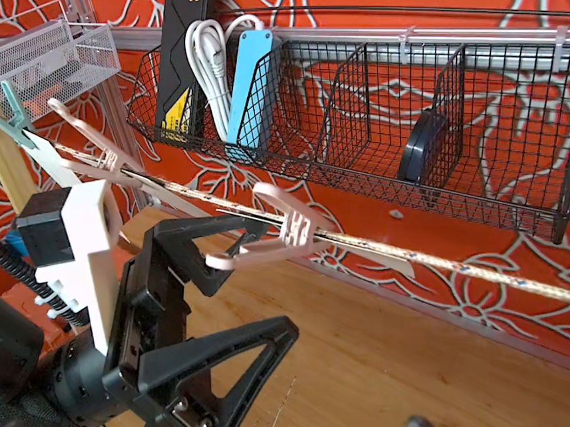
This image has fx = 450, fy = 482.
further back: the spot at x=56, y=310 or the spot at x=361, y=30:
The spot at x=361, y=30
distance camera to the spot at x=317, y=314:
75 cm
distant one of the spot at x=109, y=215, the spot at x=528, y=160:
The spot at x=528, y=160
straight-line distance the spot at x=317, y=314 to the spot at x=528, y=160:
36 cm
the spot at x=510, y=80 camera depth:
52 cm
